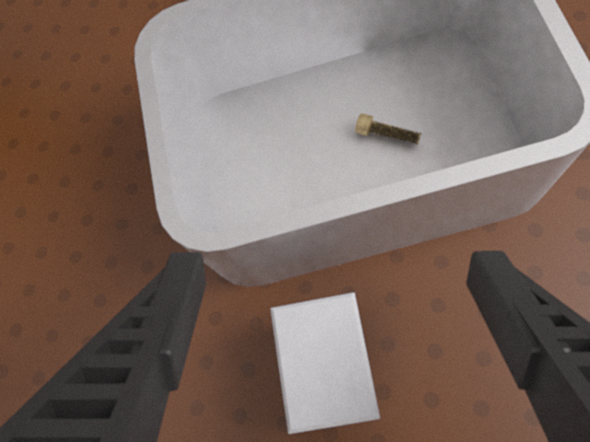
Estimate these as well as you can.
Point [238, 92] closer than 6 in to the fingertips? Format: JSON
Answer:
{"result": true}
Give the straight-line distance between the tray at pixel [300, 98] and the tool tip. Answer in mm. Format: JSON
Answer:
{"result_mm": 90}
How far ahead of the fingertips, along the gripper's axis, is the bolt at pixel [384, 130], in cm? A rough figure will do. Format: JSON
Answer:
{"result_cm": 6}
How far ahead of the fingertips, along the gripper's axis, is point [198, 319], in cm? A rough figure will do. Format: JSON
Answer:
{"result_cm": 3}
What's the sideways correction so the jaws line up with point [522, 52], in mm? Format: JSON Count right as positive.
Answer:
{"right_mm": 62}
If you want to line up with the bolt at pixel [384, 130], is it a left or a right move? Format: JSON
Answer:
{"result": "right"}
